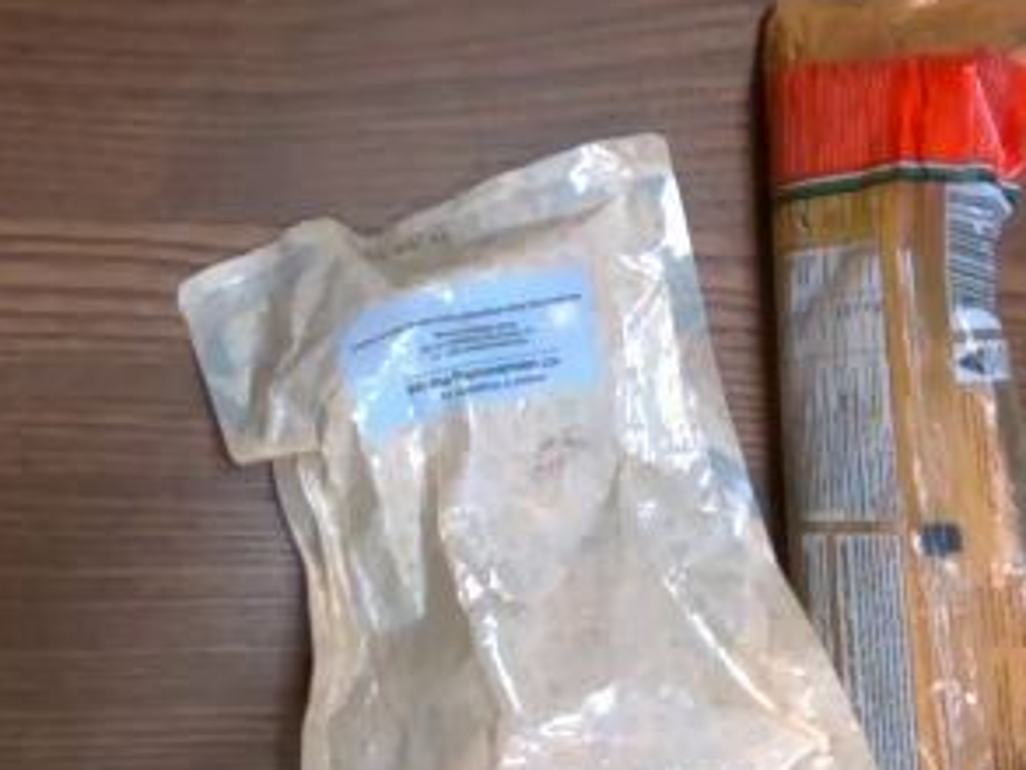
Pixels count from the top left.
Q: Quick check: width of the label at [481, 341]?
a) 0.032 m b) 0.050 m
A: a)
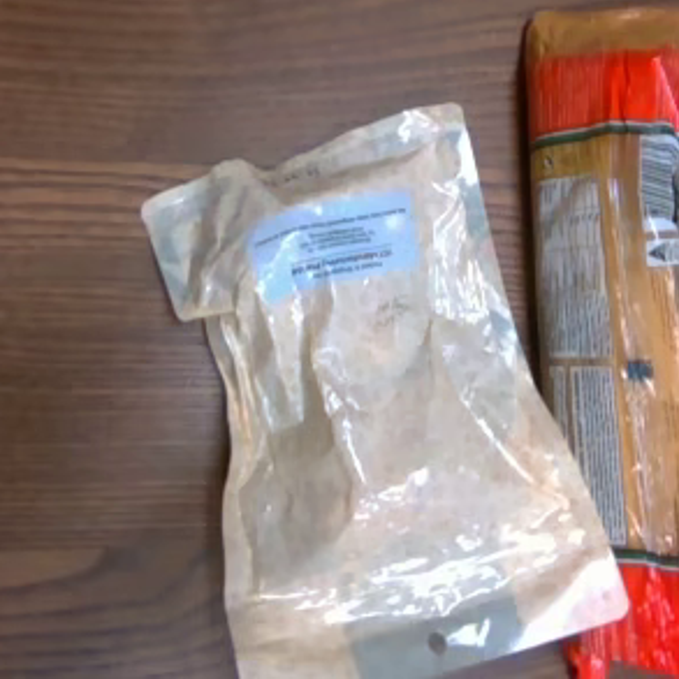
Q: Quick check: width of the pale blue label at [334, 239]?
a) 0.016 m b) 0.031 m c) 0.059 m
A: b)
